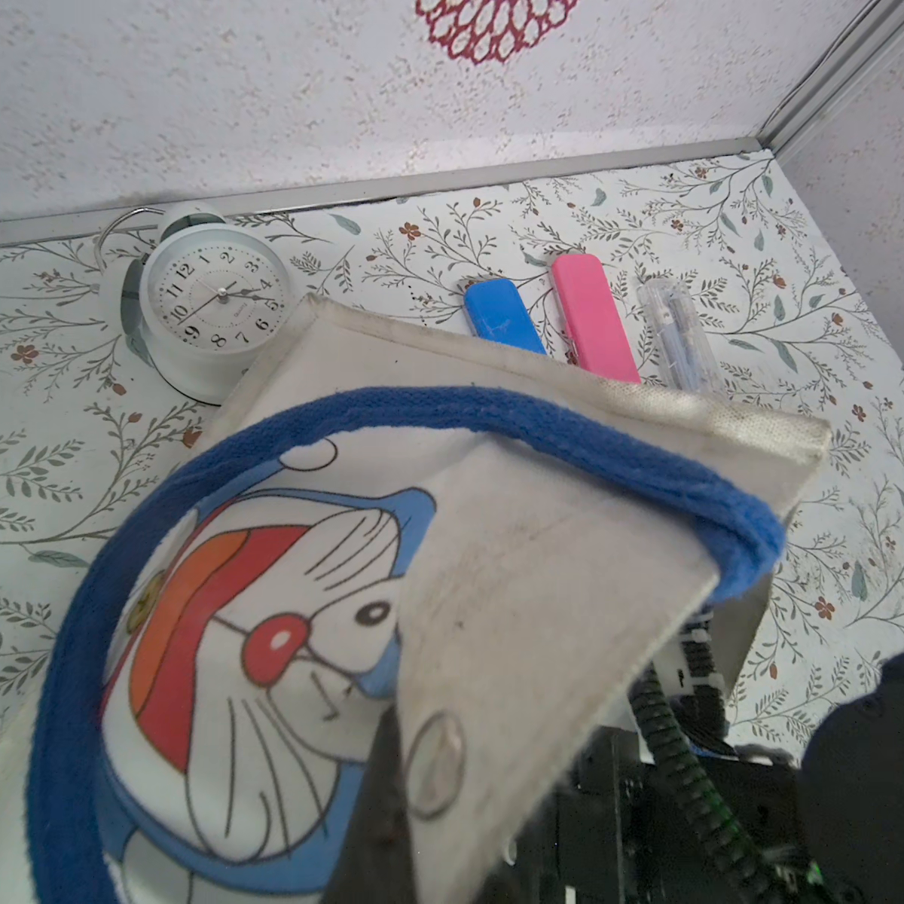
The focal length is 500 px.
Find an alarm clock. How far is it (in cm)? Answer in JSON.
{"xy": [206, 296], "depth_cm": 34.5}
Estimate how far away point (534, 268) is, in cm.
46.6
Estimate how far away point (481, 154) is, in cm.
51.0
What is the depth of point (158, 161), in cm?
39.3
